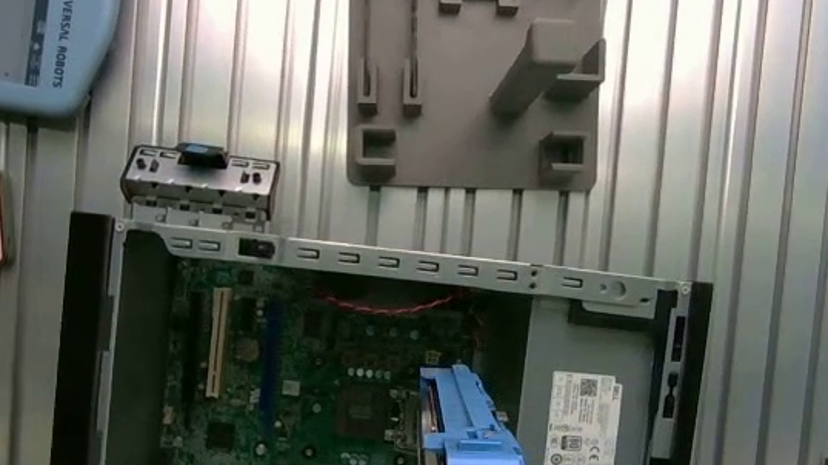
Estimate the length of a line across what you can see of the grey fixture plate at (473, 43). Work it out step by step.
Physical span ~ 20.1 cm
Edges: (350, 49), (605, 55)
Span in the image = sqrt((605 - 350)**2 + (55 - 49)**2) = 255 px
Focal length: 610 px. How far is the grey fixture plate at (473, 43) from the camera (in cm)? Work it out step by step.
Depth = focal length * physical span / span in the image = 610 * 20.1 / 255 = 48.1 cm
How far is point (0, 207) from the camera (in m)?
0.476
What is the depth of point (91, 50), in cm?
45.0
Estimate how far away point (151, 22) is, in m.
0.486
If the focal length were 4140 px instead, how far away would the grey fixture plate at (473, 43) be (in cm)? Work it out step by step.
Depth = focal length * physical span / span in the image = 4140 * 20.1 / 255 = 326.3 cm
